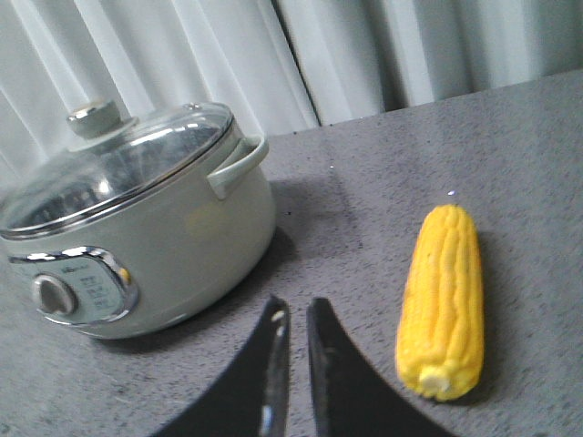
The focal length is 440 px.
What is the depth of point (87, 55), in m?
0.831
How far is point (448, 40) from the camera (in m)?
0.628
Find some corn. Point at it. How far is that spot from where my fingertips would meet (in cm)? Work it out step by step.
Where the fingertips would meet: at (297, 330), depth ≈ 11.7 cm
Corn: at (440, 336), depth ≈ 24.8 cm
Forward = object depth - fingertip depth = 24.8 - 11.7 = 13.1 cm
Right of the fingertips ≈ 8.0 cm
Down from the fingertips ≈ 3.9 cm
Distance = √(forward² + right² + down²) = √(13.1² + 8.0² + 3.9²) = 15.8 cm
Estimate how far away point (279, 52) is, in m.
0.682
